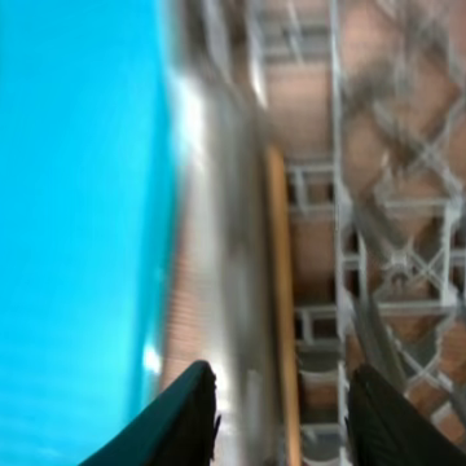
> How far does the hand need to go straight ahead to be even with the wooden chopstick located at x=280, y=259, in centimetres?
About 11.1 cm, forward only.
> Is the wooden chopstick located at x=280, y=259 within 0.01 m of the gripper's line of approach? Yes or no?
No.
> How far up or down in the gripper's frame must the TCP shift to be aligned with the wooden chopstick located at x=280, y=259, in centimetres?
It's 2.8 cm down in the gripper's frame.
